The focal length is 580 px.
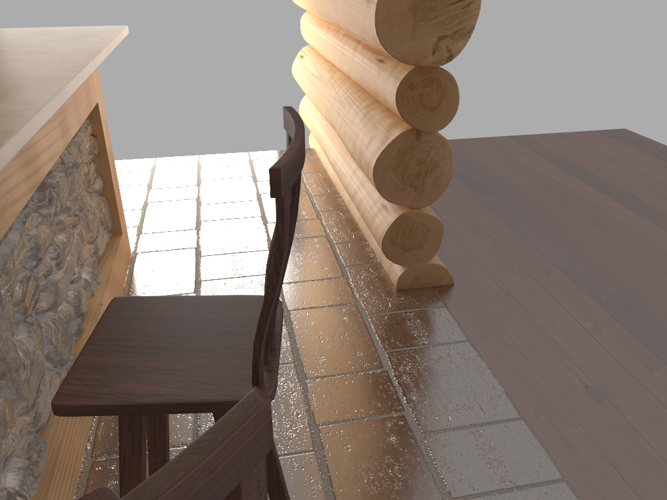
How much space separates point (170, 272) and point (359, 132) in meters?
1.32

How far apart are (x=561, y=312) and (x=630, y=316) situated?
0.33 metres

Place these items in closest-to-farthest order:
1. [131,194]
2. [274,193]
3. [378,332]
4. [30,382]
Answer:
[274,193], [30,382], [378,332], [131,194]

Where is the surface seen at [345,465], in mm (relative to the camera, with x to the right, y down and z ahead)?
(43, 761, 2042)

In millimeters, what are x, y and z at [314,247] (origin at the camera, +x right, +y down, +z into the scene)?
(-114, -14, 3557)

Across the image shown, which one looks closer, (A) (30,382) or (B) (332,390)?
(A) (30,382)

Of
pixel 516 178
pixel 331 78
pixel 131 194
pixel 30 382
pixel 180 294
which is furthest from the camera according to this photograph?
pixel 516 178

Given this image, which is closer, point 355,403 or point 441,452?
point 441,452

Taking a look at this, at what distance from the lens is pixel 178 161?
504 cm

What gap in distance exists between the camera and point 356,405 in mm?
2310

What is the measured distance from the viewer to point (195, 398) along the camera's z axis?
3.62 ft

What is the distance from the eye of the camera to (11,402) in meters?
1.61

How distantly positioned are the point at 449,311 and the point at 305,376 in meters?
0.87

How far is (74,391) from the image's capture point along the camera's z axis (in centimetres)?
112

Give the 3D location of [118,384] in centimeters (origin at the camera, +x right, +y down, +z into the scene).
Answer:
(-42, 27, 114)

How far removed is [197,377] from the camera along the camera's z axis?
1.16m

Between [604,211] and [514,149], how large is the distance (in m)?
1.46

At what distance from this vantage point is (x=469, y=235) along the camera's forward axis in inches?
146

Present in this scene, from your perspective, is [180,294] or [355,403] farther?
[180,294]

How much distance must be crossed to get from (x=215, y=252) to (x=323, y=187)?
4.18ft

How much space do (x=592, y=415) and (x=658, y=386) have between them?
1.26 feet

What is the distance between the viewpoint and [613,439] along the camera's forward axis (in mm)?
2145

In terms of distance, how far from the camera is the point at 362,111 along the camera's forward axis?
3.20 metres
